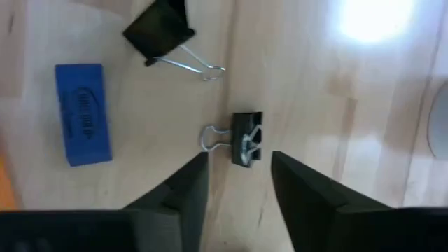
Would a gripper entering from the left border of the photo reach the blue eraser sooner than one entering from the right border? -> yes
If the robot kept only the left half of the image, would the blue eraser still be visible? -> yes
